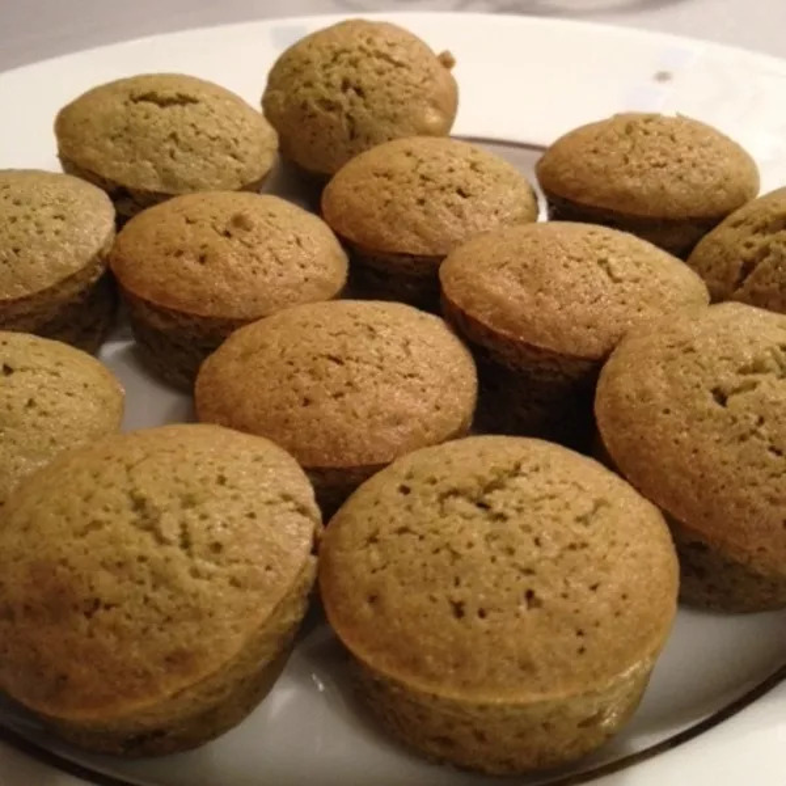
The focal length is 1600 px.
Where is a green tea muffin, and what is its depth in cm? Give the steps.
Position in the image: (501, 599)
Opposite edges: (322, 541), (658, 651)
Apparent span = √((658 - 322)² + (651 - 541)²) = 354 px
Real span ≈ 6.6 cm
Distance = focal length × real span / apparent span = 1600 × 6.6 / 354 = 29.8 cm
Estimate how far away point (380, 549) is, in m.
0.306
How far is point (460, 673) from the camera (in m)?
0.289
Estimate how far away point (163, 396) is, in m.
0.388
